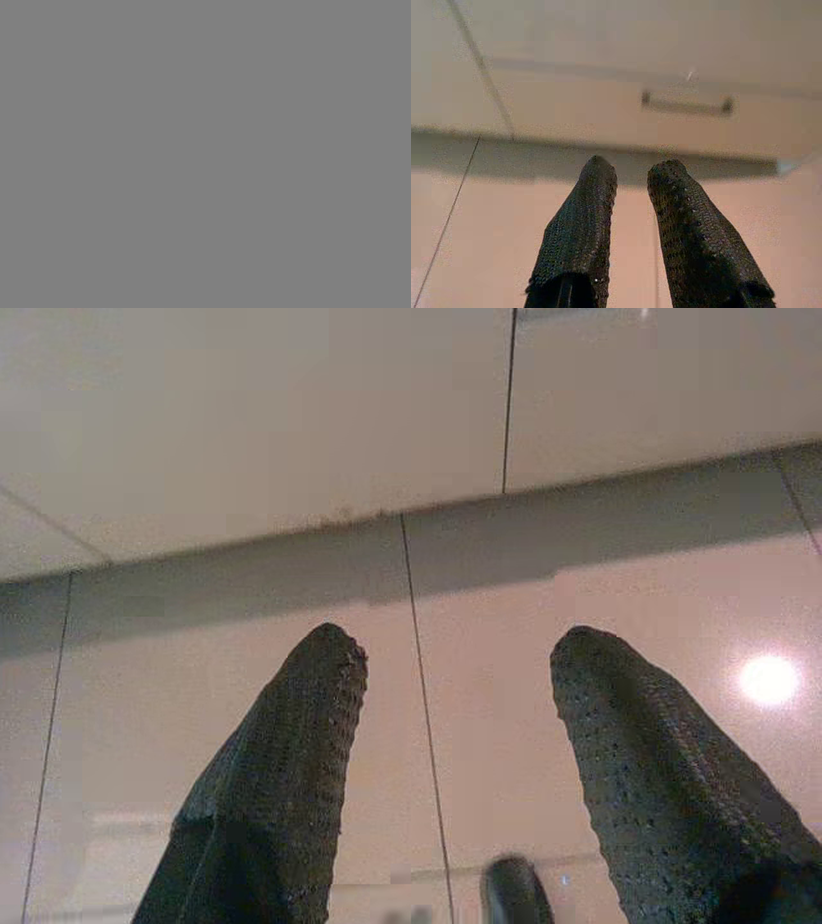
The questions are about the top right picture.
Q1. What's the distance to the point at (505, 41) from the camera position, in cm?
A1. 47.2 centimetres

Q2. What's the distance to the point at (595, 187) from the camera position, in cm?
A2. 7.7 centimetres

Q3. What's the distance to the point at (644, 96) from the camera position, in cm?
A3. 56.4 centimetres

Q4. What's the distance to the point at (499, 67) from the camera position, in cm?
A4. 52.8 centimetres

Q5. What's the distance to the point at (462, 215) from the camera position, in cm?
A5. 70.3 centimetres

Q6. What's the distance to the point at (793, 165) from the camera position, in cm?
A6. 84.3 centimetres

